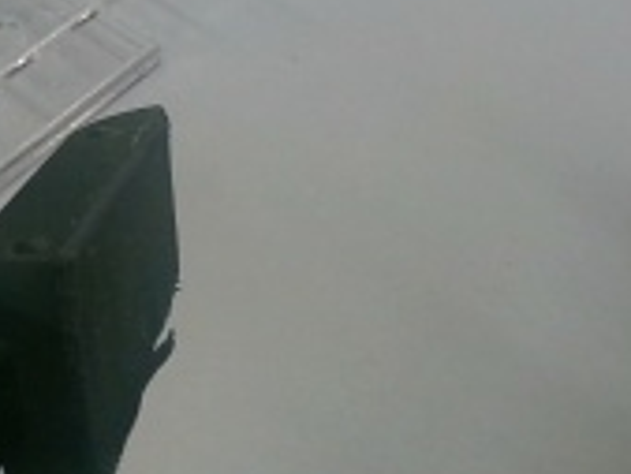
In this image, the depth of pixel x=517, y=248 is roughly 209 mm.
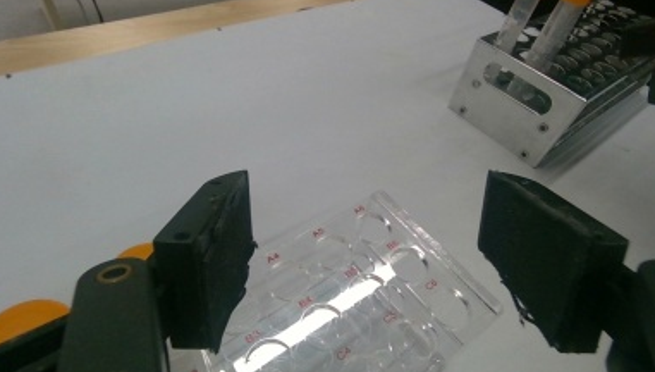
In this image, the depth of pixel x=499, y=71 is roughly 325 mm.
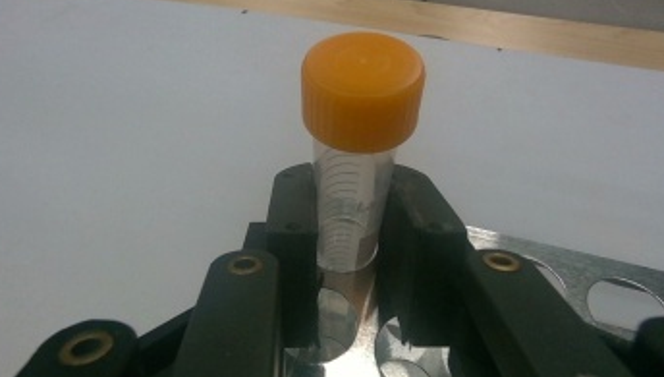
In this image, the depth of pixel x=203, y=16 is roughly 343 mm.
